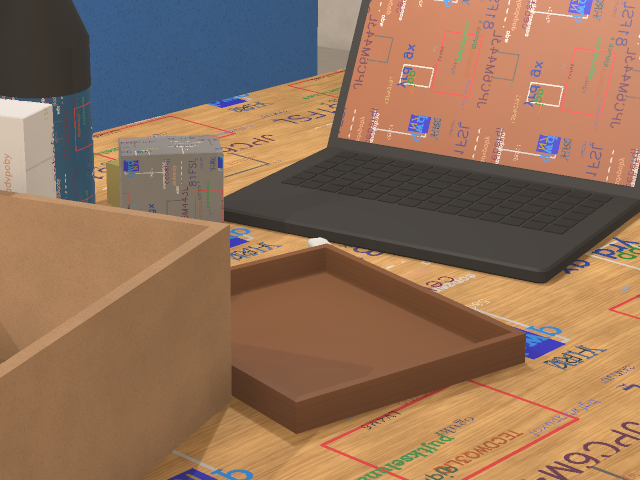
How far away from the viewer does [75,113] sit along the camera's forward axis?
51.01 inches

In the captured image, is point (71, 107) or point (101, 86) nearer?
point (71, 107)

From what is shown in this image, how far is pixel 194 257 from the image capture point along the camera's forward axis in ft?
3.512

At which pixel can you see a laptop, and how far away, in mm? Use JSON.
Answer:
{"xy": [473, 137], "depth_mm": 1593}

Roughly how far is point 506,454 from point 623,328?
0.748 ft

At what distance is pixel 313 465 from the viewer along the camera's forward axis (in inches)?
41.85

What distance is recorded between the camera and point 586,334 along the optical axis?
1.260m

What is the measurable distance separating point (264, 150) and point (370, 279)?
388 millimetres

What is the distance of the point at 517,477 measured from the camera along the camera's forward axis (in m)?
1.050

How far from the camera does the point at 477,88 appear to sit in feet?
5.247

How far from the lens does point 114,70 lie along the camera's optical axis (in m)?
1.957

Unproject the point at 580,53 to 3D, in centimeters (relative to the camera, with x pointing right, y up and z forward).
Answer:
(22.8, 16.3, 156.0)

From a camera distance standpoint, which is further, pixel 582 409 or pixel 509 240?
pixel 509 240

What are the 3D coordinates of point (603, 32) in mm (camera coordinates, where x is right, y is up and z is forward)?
(247, 181, 1554)

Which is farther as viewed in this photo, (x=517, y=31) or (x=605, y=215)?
(x=517, y=31)

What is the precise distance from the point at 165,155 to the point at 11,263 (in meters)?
0.246

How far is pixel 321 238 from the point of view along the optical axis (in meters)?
1.426

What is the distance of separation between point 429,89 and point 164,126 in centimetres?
29.1
